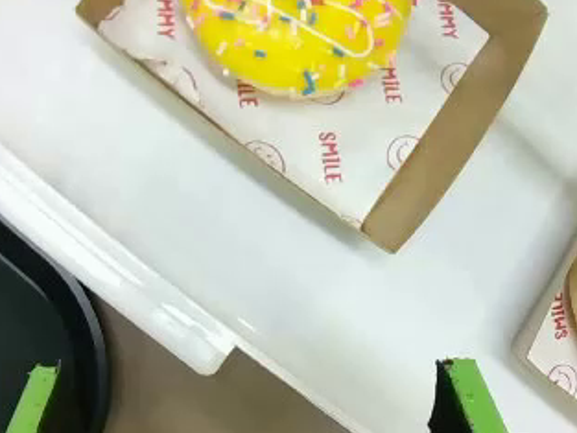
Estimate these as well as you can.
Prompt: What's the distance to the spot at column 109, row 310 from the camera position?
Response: Roughly 244mm from the viewpoint.

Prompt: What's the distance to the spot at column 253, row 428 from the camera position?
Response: Roughly 252mm from the viewpoint.

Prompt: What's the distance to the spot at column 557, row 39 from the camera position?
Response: Roughly 292mm from the viewpoint.

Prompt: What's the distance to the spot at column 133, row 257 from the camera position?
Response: Roughly 227mm from the viewpoint.

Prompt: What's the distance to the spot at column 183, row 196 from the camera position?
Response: Roughly 248mm from the viewpoint.

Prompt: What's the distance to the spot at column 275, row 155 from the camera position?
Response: Roughly 253mm from the viewpoint.

